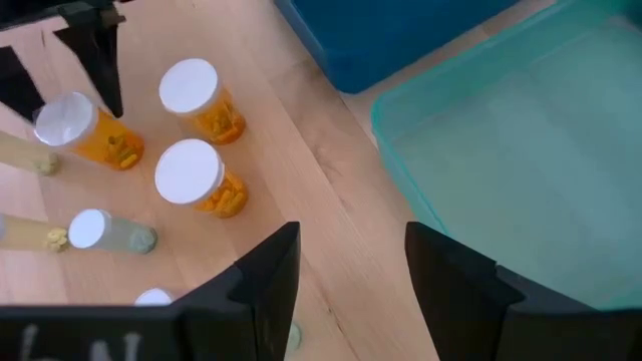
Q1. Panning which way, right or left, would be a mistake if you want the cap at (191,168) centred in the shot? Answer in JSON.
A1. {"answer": "right"}

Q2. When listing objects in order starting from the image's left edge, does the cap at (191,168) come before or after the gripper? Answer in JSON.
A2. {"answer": "before"}

